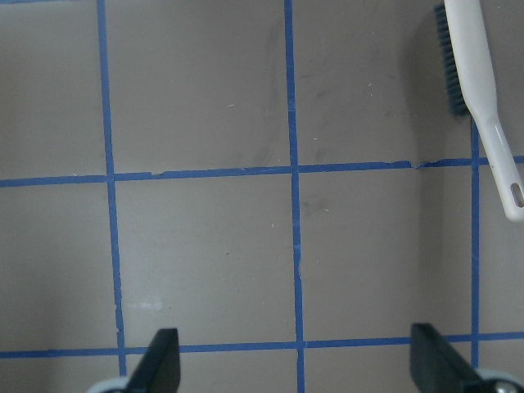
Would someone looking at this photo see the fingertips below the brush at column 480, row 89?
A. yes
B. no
A
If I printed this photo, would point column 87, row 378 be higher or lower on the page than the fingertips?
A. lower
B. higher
A
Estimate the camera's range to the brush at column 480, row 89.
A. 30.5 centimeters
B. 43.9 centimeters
B
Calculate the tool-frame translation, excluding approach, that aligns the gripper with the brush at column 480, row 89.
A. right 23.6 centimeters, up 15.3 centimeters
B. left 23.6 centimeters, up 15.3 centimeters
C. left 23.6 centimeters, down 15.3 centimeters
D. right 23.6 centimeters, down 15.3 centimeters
A
